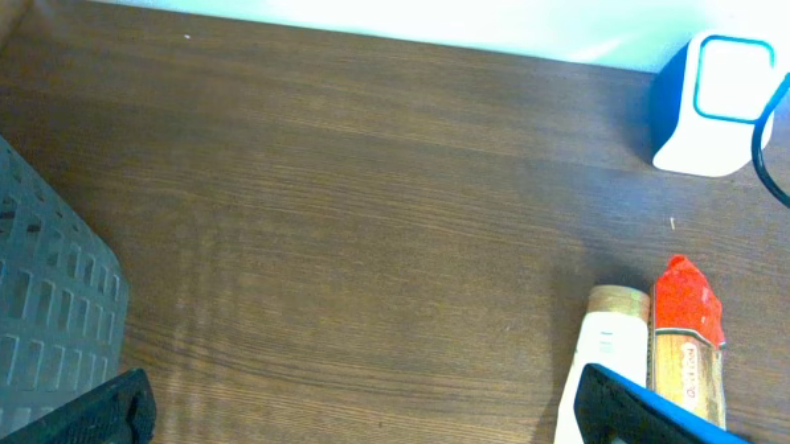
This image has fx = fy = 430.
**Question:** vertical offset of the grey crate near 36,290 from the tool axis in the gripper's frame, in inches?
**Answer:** 2.9 inches down

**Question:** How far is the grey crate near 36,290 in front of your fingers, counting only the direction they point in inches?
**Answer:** 6.0 inches

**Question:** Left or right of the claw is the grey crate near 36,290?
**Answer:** Left

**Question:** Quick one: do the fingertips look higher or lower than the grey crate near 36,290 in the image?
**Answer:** Lower

